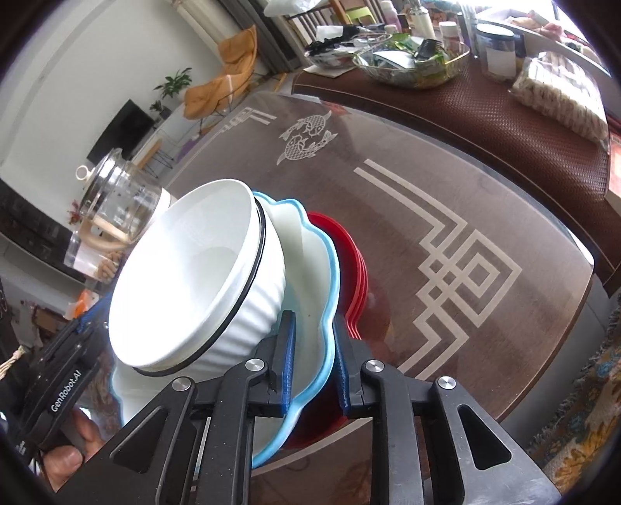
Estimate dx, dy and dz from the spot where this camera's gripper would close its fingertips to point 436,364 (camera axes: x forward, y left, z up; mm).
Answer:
(2, -85, -35)

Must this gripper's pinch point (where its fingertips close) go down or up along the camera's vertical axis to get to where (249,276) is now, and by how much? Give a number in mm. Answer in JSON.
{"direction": "up", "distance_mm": 29}

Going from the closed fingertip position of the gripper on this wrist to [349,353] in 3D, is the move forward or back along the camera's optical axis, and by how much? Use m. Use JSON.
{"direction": "back", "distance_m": 0.046}

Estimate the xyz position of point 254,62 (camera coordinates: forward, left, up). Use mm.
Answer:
(1455, 437, 1602)

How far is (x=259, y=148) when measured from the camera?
1.155 ft

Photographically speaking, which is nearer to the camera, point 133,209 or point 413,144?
point 413,144

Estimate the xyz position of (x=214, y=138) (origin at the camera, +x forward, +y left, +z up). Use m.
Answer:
(0.482, 0.216, 0.276)

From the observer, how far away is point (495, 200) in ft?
0.493

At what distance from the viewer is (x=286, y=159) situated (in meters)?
0.300

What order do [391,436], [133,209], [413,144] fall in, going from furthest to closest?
[133,209], [413,144], [391,436]

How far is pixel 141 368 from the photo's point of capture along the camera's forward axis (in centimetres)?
8.0

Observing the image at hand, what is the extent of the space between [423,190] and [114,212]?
50.6 centimetres

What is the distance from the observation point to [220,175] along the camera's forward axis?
37.5 centimetres

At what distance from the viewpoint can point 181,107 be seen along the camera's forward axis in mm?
2004

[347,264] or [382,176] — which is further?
[382,176]

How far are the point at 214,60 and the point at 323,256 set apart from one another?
305.1 cm

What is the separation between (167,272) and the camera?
145 mm

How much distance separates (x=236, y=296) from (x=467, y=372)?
0.489 ft

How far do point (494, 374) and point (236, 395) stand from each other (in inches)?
6.14

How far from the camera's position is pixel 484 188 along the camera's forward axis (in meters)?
0.159

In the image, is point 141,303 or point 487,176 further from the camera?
point 487,176

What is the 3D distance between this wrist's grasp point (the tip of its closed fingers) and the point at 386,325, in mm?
65

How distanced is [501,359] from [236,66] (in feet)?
7.369

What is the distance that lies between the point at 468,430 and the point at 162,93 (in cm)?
312.7

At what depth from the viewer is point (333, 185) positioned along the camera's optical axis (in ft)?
0.783

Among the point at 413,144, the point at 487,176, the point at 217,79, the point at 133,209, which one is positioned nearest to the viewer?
the point at 487,176

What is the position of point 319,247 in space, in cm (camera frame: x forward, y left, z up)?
(11.4, -0.6, 0.5)
